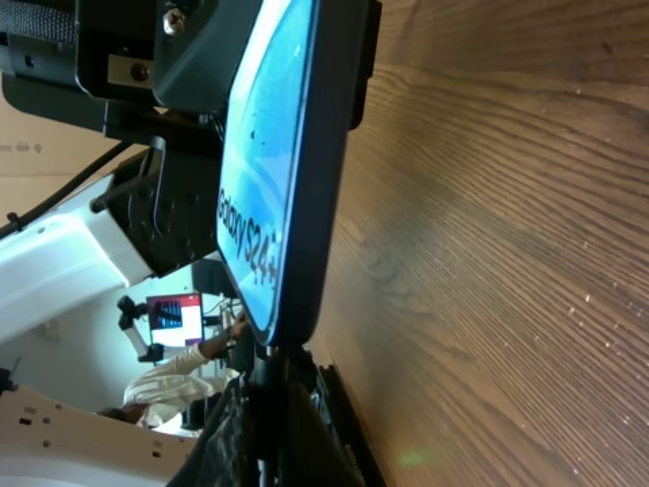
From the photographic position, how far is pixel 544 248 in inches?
8.56

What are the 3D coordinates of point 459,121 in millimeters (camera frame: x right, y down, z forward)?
(81, -75, 276)

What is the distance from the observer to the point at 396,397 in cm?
36.8

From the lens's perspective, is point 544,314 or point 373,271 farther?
point 373,271

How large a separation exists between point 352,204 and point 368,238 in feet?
0.174

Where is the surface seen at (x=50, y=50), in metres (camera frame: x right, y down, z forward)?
(-0.124, -0.087, 0.185)

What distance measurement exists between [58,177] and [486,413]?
801mm

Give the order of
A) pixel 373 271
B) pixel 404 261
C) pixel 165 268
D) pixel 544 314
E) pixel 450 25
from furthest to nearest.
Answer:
pixel 373 271 > pixel 404 261 > pixel 450 25 > pixel 165 268 > pixel 544 314

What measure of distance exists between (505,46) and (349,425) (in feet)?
1.261

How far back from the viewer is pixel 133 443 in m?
0.344

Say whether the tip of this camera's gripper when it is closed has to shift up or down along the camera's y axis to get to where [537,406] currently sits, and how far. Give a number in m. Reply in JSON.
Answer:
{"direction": "down", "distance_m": 0.045}

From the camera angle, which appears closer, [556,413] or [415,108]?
[556,413]

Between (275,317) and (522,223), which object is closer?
(275,317)

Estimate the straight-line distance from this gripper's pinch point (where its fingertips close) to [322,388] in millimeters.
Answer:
452

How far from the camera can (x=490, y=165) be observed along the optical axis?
0.251 m

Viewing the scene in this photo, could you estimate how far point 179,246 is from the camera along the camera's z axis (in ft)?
0.785

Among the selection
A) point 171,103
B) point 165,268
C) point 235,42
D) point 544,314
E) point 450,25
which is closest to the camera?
point 235,42

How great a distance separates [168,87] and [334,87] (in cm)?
8.1

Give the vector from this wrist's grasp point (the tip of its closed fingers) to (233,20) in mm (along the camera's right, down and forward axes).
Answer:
(-11, -86, 5)

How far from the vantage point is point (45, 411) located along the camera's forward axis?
0.317m

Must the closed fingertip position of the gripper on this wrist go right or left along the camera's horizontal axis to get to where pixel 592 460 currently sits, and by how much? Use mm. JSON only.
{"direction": "right", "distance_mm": 123}

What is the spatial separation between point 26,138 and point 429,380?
2.585ft

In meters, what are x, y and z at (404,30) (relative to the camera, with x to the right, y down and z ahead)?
(0.059, -0.159, 0.332)

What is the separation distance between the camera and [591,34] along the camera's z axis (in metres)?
0.190

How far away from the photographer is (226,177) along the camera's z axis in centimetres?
12.2

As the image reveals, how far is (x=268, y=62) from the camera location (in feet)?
0.273
